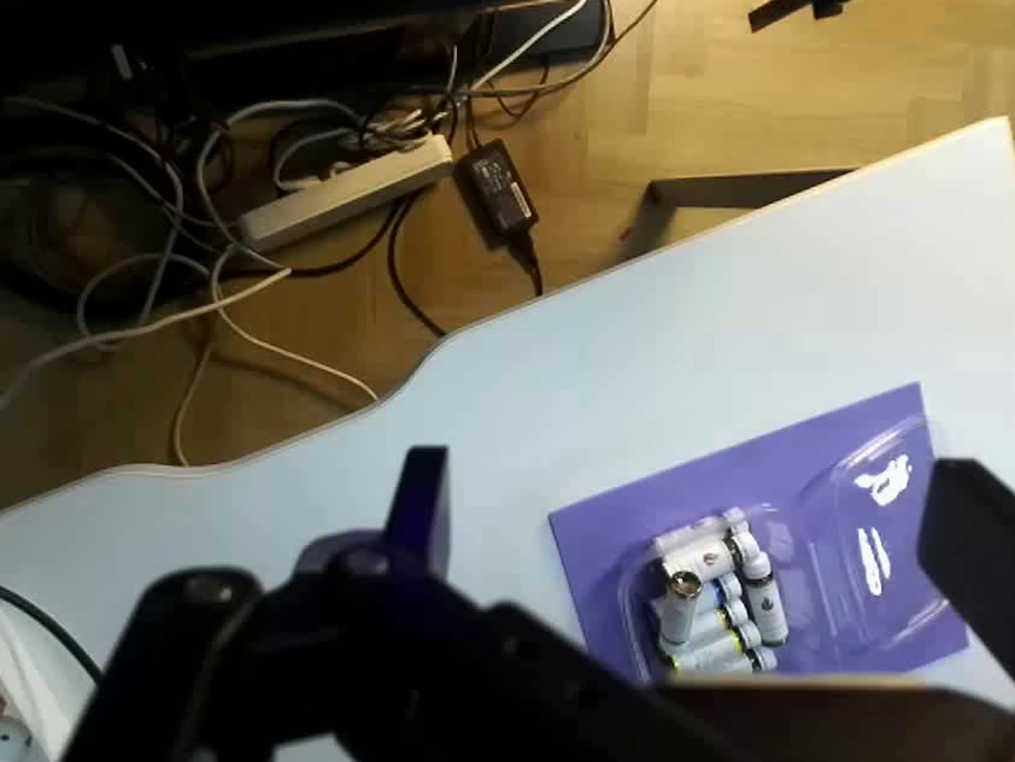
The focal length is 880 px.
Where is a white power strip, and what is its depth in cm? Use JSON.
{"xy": [309, 210], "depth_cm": 121.4}
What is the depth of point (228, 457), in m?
1.340
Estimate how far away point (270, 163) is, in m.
1.261
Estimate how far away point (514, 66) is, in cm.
133.7
